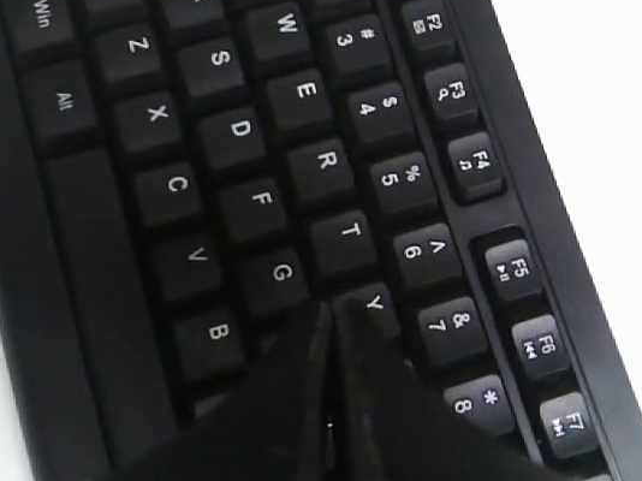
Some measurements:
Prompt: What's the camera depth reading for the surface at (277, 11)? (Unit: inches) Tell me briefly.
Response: Approximately 5.8 in.

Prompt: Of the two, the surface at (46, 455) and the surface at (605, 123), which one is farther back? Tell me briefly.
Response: Farther: the surface at (605, 123)

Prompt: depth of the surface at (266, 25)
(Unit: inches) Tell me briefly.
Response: Depth: 5.8 in.

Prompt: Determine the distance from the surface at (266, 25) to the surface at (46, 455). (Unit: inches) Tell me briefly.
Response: Estimated: 4.5 in.

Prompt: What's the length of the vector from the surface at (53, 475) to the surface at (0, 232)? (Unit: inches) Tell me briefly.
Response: approx 2.3 in

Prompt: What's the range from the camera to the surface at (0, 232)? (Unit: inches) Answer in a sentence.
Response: It's 5.8 in away.

